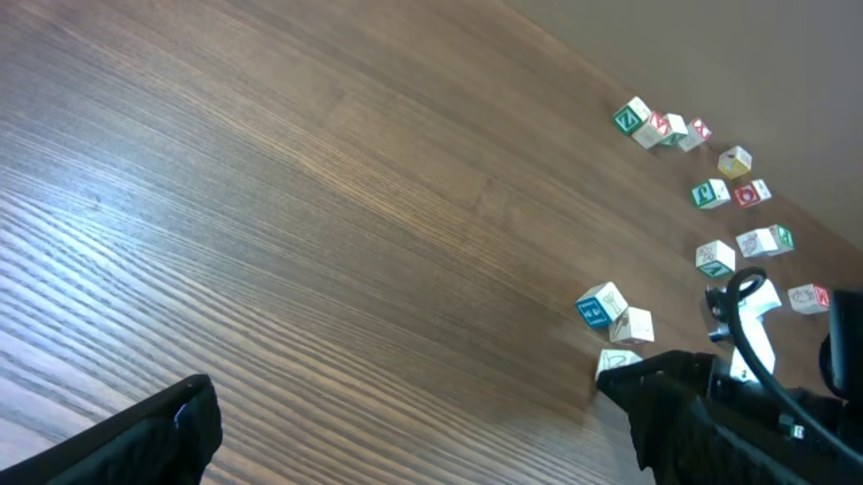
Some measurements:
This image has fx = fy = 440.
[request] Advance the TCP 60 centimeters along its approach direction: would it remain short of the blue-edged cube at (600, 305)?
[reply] Nope
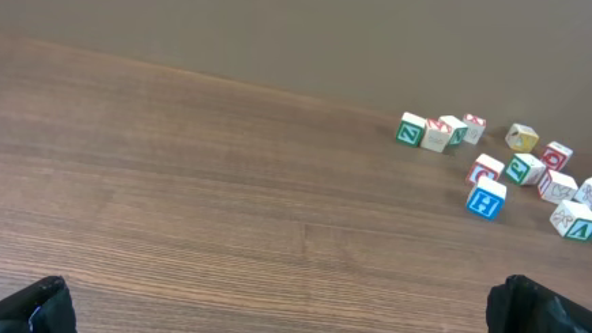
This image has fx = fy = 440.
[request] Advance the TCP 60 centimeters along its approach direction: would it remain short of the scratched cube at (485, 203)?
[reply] Nope
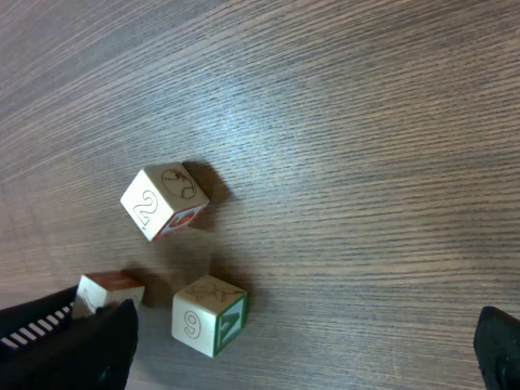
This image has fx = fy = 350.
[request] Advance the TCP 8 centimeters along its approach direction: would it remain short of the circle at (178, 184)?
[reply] Yep
